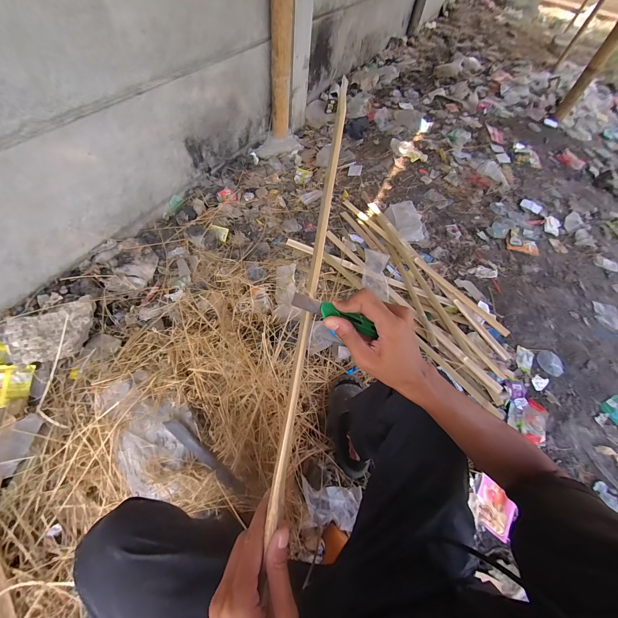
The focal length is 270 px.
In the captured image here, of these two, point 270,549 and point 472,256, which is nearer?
point 270,549

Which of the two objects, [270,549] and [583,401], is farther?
[583,401]

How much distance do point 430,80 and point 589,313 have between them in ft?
6.286

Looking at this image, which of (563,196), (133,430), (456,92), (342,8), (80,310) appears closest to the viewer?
(133,430)

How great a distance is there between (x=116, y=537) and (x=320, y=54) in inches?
88.16

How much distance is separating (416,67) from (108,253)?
99.69 inches

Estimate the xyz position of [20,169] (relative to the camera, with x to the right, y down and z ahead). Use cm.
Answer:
(-77.6, -37.6, 73.7)

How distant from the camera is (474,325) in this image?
1.041 metres

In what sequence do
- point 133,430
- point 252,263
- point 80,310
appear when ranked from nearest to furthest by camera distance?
point 133,430 < point 80,310 < point 252,263

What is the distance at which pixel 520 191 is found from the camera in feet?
4.743

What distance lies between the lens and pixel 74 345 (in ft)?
2.742

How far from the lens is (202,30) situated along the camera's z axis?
986mm

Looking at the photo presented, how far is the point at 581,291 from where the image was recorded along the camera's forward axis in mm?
1124

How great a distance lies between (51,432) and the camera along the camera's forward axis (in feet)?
2.380

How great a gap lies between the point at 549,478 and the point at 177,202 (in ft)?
4.711

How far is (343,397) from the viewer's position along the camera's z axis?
857 millimetres

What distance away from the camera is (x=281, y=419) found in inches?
29.87

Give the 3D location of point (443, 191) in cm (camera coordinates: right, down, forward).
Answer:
(71.1, -62.1, 144.7)

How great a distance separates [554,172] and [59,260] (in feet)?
8.050

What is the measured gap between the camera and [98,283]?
37.92 inches

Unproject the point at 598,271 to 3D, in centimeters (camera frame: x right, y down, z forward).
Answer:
(125.1, -16.0, 118.4)

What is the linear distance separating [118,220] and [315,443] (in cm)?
106.9

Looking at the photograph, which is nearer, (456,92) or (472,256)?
(472,256)
